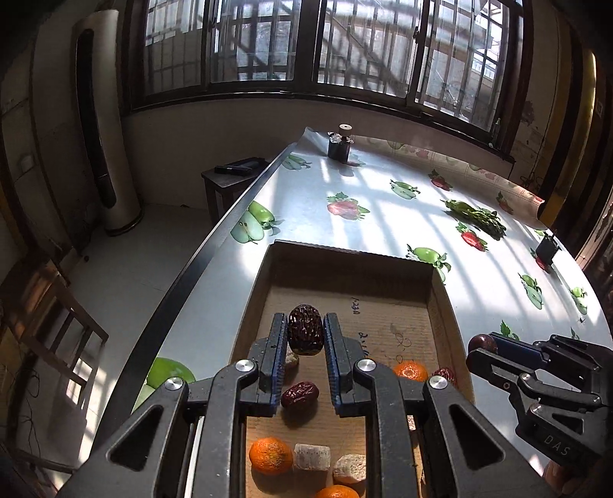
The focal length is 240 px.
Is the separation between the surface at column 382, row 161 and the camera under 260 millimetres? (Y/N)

N

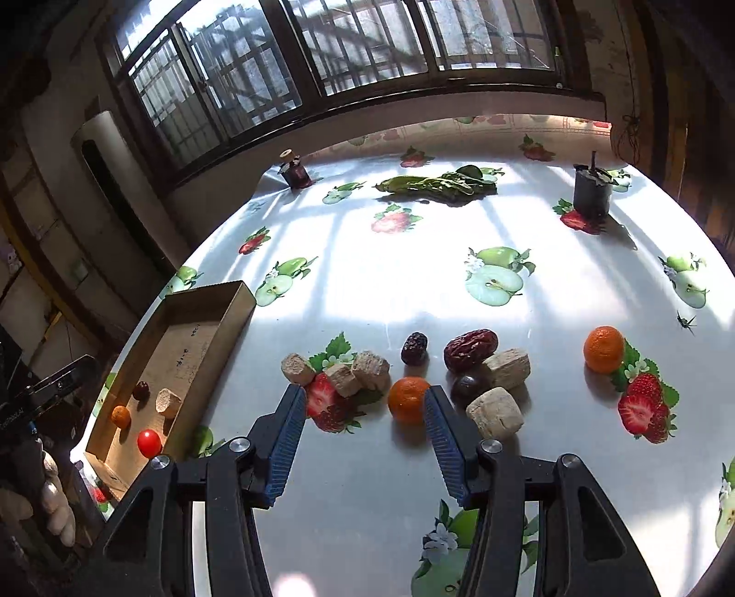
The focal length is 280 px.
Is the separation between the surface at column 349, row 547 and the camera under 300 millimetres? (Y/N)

Y

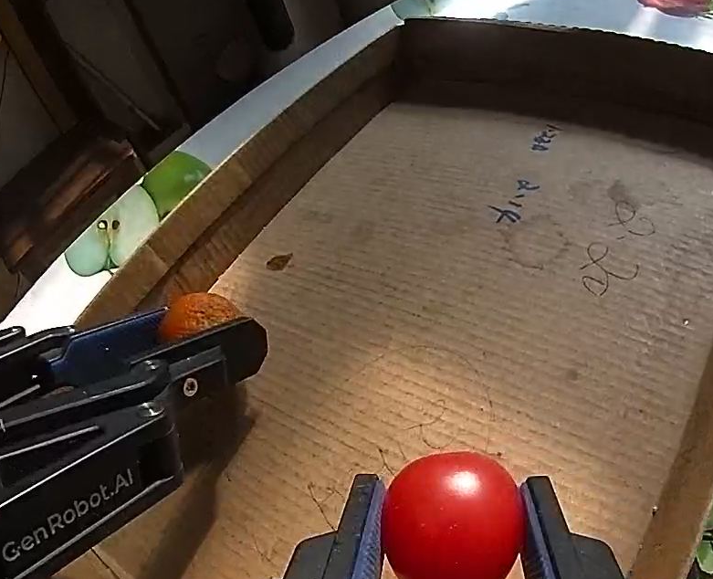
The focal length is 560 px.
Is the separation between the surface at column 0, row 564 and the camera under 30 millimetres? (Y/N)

N

